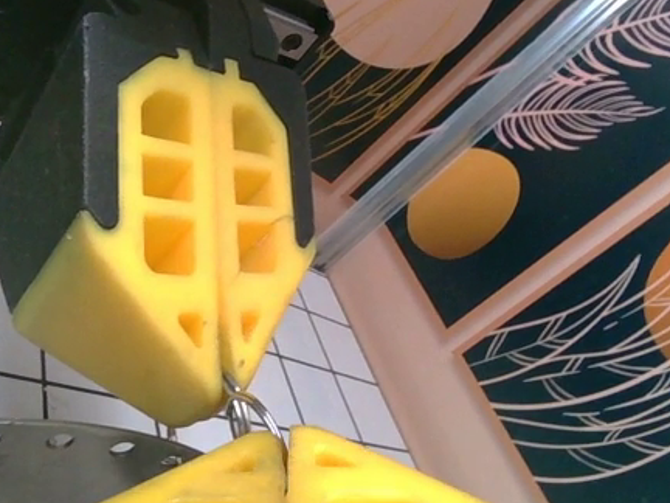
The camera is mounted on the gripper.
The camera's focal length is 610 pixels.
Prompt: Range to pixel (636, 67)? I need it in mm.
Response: 819 mm

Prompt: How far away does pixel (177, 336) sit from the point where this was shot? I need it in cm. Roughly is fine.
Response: 10 cm

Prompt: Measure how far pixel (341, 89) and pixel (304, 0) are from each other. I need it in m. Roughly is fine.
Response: 0.69 m

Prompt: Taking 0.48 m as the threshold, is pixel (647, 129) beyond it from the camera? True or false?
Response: true

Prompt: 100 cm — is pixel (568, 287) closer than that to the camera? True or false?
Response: true

